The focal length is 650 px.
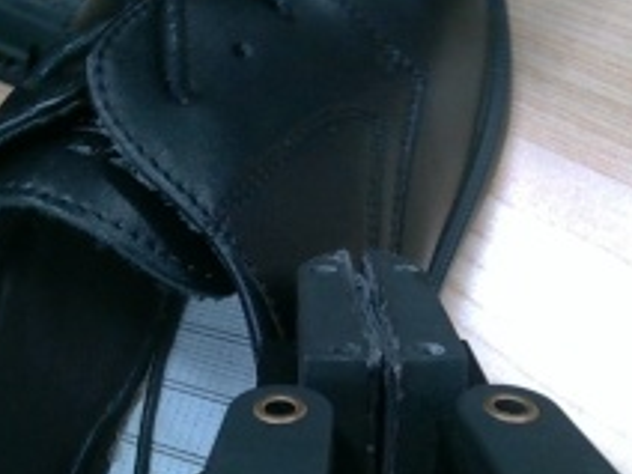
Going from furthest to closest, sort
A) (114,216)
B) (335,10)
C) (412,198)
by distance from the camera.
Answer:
1. (412,198)
2. (335,10)
3. (114,216)

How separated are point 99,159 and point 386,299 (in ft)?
0.156

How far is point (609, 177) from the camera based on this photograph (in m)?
0.176

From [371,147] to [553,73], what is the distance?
8.2cm

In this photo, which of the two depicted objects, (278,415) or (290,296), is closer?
(278,415)

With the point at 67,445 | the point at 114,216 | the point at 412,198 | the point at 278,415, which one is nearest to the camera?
the point at 278,415

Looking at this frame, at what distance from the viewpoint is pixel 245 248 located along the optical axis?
0.099m

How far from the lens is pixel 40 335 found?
0.167m

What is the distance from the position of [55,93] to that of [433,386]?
2.82 inches

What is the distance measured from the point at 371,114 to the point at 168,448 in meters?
0.115

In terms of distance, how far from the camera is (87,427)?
0.187 metres

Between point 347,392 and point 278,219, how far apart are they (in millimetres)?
37

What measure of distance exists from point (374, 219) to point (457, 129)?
52 mm

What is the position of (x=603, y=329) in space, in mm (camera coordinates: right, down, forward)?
(72, 23, 163)

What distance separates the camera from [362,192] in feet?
0.442

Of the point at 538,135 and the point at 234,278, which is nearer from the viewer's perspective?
the point at 234,278

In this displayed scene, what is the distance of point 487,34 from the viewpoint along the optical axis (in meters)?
0.192

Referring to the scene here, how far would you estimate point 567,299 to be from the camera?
0.168 m

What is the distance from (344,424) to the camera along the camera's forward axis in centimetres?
8.0

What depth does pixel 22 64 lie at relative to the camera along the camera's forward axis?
0.557ft

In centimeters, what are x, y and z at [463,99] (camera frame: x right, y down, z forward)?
(4.0, -3.7, 18.0)

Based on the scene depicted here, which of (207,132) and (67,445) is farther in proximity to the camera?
(67,445)

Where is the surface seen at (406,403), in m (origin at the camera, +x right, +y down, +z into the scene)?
(0.011, 0.020, 0.078)
